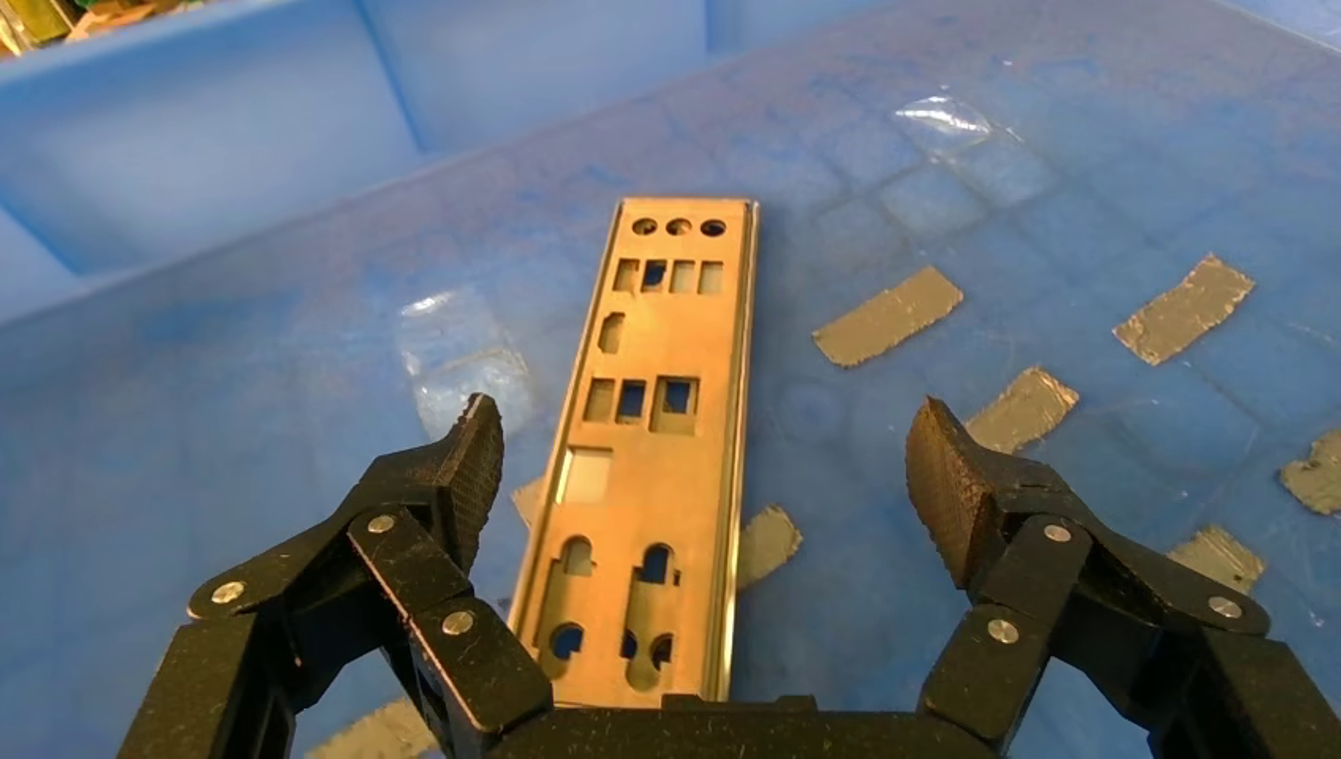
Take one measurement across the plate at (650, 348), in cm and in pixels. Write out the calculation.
Physical size: about 4.7 cm
Edge pixels: (554, 445), (742, 457)
Size in pixels = sqrt((742 - 554)^2 + (457 - 445)^2) = 188 px
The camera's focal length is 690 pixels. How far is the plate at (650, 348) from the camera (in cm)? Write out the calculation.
Distance from the camera = focal length * physical size / size in pixels = 690 * 4.7 / 188 = 17.2 cm
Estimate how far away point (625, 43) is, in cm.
26.6
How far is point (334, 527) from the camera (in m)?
0.11
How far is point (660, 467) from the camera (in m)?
0.17
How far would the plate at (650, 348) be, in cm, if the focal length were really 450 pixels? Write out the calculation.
Distance from the camera = focal length * physical size / size in pixels = 450 * 4.7 / 188 = 11.2 cm
